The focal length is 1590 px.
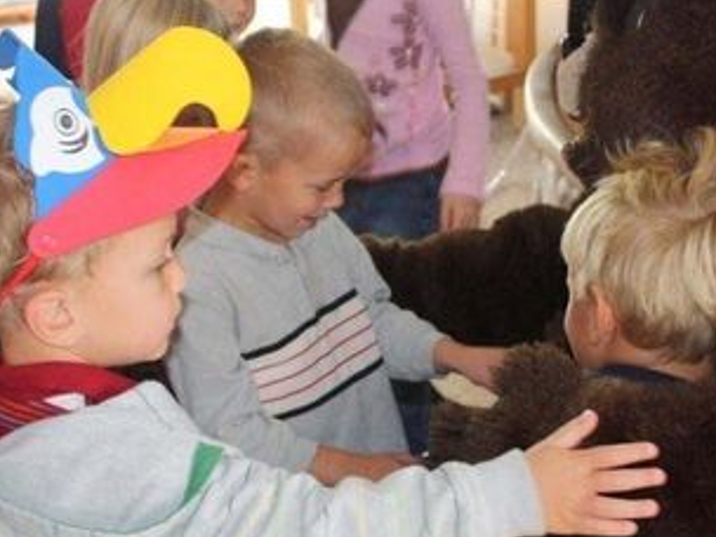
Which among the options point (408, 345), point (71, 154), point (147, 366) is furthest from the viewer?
point (408, 345)

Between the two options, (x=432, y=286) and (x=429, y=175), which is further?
(x=429, y=175)

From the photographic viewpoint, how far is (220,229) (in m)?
1.65

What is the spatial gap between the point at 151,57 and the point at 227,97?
74 mm

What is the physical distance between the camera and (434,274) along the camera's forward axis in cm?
194

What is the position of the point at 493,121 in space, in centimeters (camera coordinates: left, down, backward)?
(-41, -44, -477)

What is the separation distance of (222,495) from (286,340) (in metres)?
0.52

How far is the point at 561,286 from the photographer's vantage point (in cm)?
191

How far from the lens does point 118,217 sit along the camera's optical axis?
1180 millimetres

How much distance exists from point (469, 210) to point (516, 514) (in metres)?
1.37

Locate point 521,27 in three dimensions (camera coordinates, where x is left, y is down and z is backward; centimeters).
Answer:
(-50, -73, -483)

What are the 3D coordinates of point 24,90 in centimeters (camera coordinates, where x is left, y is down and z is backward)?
(24, -13, -116)

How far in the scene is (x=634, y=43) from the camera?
1496 millimetres

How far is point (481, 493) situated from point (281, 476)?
0.15 meters

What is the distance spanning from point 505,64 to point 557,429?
3604 mm

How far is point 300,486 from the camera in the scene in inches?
47.3

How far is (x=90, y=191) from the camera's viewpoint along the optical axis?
117 cm

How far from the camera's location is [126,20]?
5.70 ft

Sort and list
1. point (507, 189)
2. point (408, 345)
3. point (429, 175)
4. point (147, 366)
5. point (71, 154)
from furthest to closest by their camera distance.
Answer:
1. point (507, 189)
2. point (429, 175)
3. point (408, 345)
4. point (147, 366)
5. point (71, 154)

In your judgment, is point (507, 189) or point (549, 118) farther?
point (507, 189)

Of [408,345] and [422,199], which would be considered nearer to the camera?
[408,345]

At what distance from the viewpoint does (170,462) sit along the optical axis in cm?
117

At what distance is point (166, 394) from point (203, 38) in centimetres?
28
